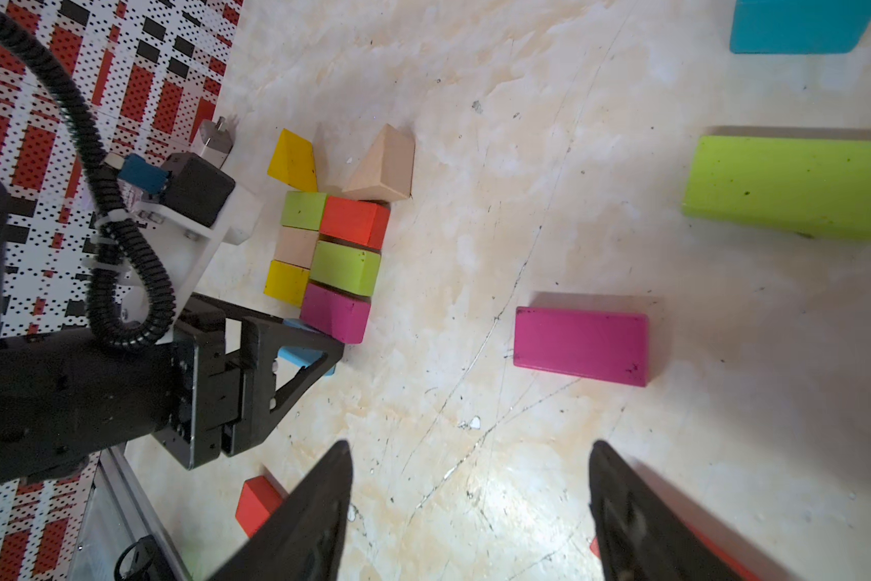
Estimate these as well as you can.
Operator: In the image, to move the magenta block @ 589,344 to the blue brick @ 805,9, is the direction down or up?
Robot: Up
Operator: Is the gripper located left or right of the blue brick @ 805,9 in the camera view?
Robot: Left
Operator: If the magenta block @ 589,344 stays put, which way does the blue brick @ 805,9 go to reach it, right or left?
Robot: Left
